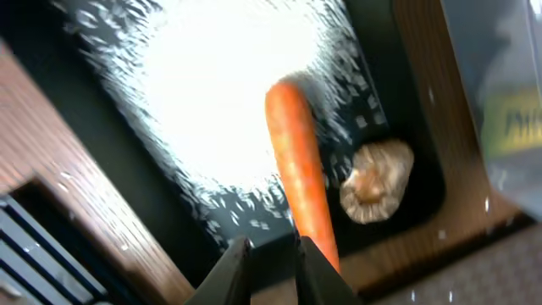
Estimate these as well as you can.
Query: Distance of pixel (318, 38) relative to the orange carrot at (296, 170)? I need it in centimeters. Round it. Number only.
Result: 9
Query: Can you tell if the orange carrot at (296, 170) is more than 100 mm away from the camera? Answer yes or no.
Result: yes
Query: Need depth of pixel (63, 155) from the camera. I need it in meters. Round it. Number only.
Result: 0.20
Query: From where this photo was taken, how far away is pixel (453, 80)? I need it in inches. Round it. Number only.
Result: 8
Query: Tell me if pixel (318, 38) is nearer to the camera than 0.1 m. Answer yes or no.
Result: no
